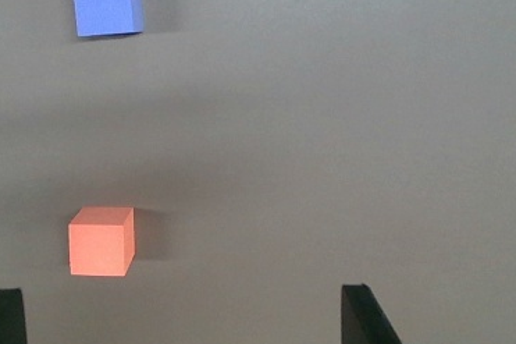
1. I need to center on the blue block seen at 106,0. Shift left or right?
Left
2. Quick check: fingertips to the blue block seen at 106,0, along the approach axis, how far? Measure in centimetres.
40.4 centimeters
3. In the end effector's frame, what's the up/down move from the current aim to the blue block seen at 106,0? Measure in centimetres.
Up 11.5 centimeters
